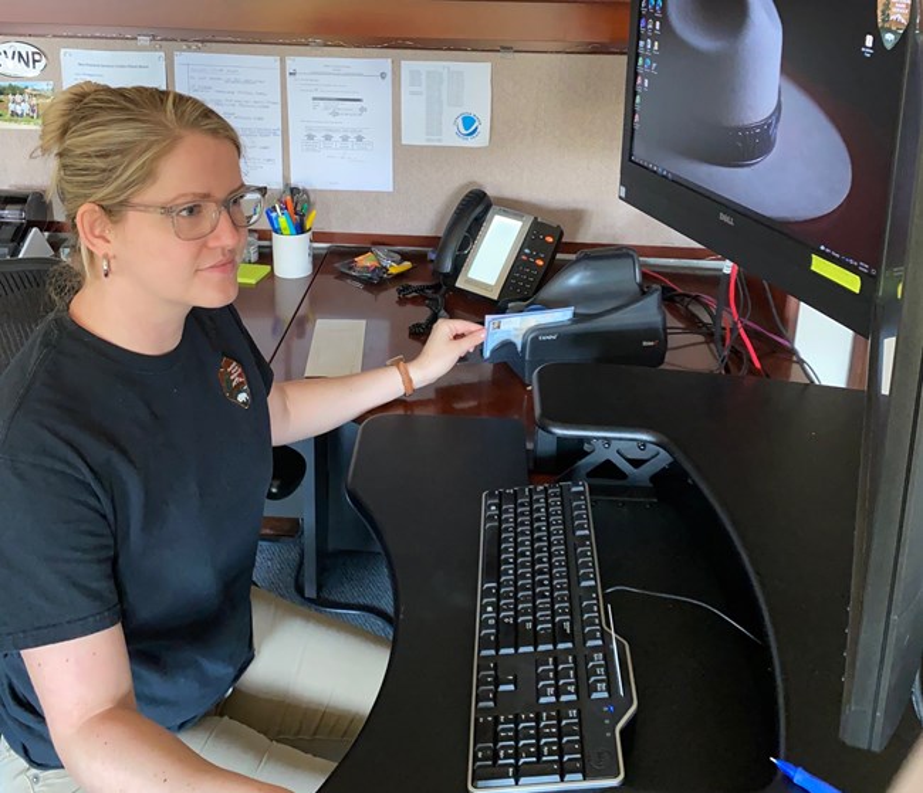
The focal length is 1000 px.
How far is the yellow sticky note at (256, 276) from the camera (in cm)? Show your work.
Edges: (237, 273), (270, 273)
Actual span ≈ 5.9 cm
Span in the image = 270 - 237 = 33 px
Depth = focal length * actual span / span in the image = 1000 * 5.9 / 33 = 178.8 cm
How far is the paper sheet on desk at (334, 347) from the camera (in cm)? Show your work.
Edges: (309, 348), (364, 347)
Actual span ≈ 8.4 cm
Span in the image = sqrt((364 - 309)^2 + (348 - 347)^2) = 55 px
Depth = focal length * actual span / span in the image = 1000 * 8.4 / 55 = 152.7 cm
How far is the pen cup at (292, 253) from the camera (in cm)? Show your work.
Edges: (292, 234), (292, 280)
Actual span ≈ 8.0 cm
Span in the image = 280 - 234 = 46 px
Depth = focal length * actual span / span in the image = 1000 * 8.0 / 46 = 173.9 cm
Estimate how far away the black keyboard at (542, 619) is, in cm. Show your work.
Edges: (553, 483), (551, 792)
Actual span ≈ 27.1 cm
Span in the image = sqrt((553 - 551)^2 + (792 - 483)^2) = 309 px
Depth = focal length * actual span / span in the image = 1000 * 27.1 / 309 = 87.7 cm
